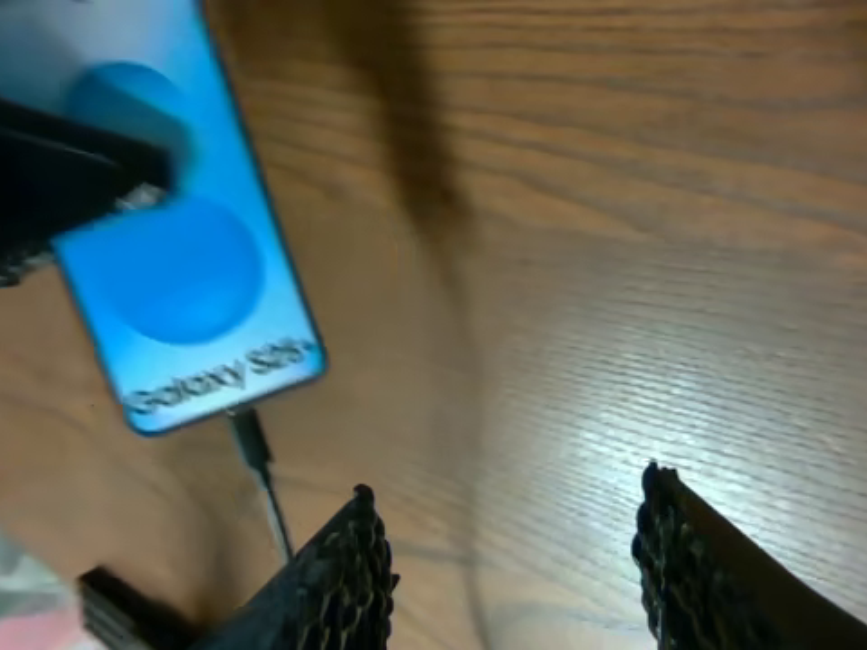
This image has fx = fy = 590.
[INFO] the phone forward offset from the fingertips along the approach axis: 12 centimetres
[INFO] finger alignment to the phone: left 11 centimetres, up 0 centimetres
